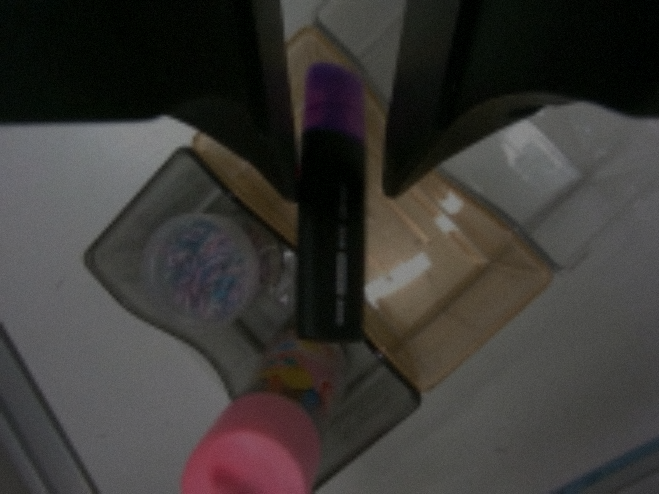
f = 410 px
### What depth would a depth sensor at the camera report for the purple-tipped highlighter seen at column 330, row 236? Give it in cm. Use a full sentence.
The camera is separated from the purple-tipped highlighter seen at column 330, row 236 by 13.0cm.

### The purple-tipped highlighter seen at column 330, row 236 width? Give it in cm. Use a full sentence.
From the image, the width of the purple-tipped highlighter seen at column 330, row 236 is estimated at 2.2cm.

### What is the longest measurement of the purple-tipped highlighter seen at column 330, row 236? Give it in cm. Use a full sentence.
The estimate for the length of the purple-tipped highlighter seen at column 330, row 236 is 9.5cm.

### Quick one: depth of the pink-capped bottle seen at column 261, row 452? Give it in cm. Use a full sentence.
The range from the camera to the pink-capped bottle seen at column 261, row 452 is 12.7cm.

